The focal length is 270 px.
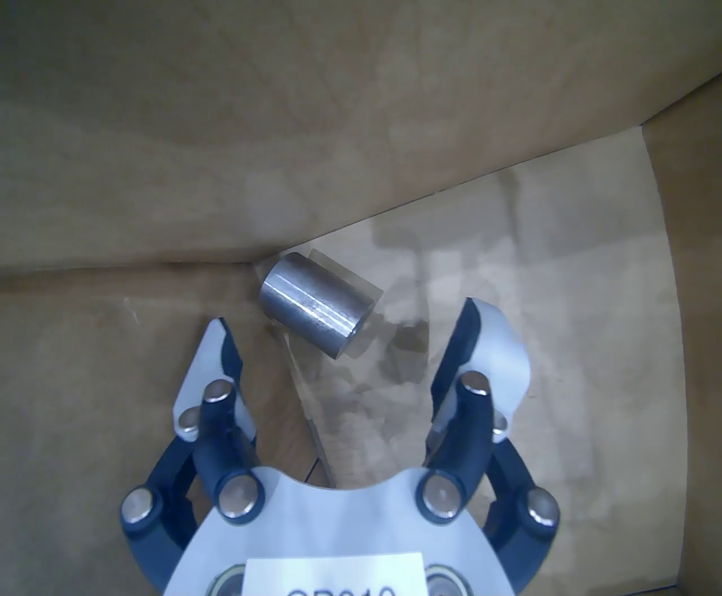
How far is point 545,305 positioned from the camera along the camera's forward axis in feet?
0.474

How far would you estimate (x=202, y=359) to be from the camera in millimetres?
96

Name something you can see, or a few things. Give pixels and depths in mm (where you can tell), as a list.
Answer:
- box (225, 141)
- metal cylinder (316, 313): 134 mm

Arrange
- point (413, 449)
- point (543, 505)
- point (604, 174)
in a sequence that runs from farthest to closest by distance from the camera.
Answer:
point (413, 449) > point (604, 174) > point (543, 505)

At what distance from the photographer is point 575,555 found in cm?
15.7

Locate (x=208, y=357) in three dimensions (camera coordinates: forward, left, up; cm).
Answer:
(9.6, 5.1, -2.1)

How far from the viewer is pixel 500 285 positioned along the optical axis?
150mm

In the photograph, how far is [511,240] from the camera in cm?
14.9

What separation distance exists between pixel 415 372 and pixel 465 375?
0.091 metres

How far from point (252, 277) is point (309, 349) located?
61mm

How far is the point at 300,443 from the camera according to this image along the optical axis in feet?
0.593

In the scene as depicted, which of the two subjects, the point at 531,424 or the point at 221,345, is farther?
the point at 531,424

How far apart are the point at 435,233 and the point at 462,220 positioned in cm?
1.7

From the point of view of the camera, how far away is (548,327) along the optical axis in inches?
5.71

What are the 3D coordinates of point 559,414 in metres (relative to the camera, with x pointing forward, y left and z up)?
(0.149, -0.118, -0.066)

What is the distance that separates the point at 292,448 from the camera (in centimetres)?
17.2

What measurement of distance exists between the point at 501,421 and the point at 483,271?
97 millimetres
